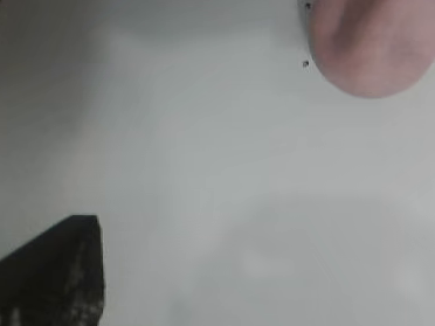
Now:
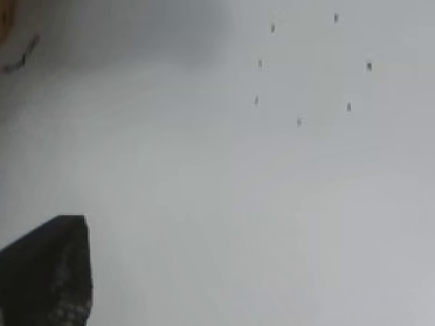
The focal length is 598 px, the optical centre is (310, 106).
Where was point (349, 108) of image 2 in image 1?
out of view
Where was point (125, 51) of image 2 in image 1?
out of view
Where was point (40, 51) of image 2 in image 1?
[10, 4]
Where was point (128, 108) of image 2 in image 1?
[132, 75]
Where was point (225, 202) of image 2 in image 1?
[269, 197]
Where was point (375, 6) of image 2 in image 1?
out of view
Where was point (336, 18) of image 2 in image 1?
out of view
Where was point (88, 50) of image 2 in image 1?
out of view
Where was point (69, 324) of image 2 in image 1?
on the gripper
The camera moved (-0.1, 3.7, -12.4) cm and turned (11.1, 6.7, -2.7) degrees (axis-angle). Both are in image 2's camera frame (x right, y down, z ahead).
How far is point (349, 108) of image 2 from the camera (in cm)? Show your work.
In image 1: out of view, so can't triangulate
Depth by eye: about 42.2 cm
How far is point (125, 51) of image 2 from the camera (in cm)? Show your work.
In image 1: out of view, so can't triangulate
Depth by eye: about 42.2 cm
